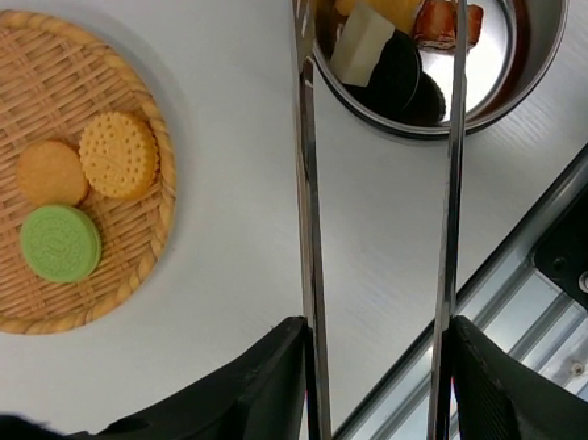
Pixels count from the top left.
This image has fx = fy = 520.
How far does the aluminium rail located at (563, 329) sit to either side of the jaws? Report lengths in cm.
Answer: Right: 11.2 cm.
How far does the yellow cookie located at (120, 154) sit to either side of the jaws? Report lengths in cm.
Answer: Left: 13.6 cm.
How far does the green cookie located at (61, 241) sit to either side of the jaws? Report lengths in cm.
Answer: Left: 17.5 cm.
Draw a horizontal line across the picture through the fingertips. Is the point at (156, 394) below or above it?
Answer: Below.
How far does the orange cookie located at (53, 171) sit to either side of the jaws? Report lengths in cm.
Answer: Left: 18.2 cm.
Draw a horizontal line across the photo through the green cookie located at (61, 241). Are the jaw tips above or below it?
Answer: Below.
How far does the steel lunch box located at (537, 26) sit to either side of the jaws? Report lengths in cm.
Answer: Right: 8.2 cm.
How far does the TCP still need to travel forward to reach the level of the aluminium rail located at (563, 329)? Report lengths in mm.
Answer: 86 mm.
